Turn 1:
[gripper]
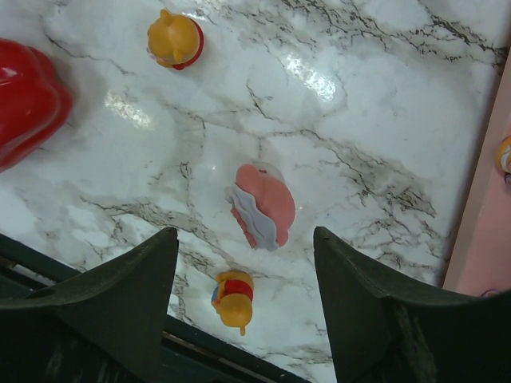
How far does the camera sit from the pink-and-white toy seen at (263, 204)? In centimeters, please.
approx. 18.2 cm

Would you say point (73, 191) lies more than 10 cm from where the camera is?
yes

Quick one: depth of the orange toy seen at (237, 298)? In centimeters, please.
approx. 23.3 cm

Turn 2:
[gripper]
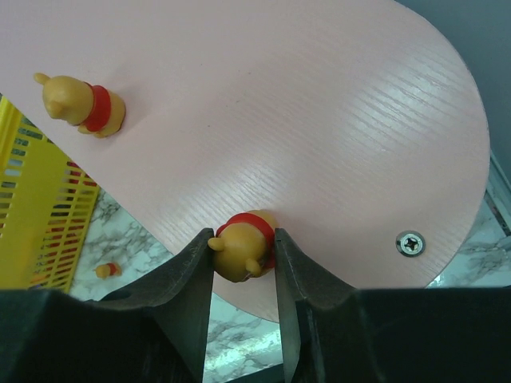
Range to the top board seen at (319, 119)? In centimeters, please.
approx. 16.2 cm

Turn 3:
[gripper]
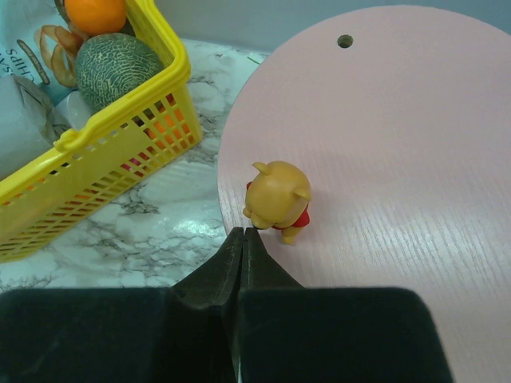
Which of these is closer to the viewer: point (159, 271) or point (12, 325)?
point (12, 325)

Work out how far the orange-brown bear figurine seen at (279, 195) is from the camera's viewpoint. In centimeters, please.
approx. 11.0 cm

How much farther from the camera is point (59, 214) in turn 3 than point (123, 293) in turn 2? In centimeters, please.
38.1 cm

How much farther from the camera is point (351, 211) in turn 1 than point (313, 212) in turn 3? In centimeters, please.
9.5 cm

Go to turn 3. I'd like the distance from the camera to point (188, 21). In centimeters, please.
approx. 56.2 cm

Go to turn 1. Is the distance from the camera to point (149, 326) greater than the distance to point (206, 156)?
no

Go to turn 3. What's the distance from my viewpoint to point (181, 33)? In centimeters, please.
approx. 59.5 cm

